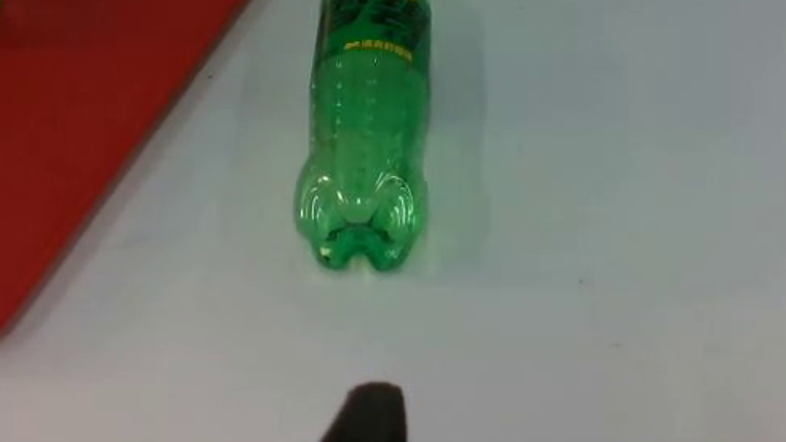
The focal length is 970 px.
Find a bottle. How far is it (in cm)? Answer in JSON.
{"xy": [362, 194], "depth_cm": 44.1}
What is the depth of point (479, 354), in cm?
43.8
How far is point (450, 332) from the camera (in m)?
0.446
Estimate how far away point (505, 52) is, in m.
0.564
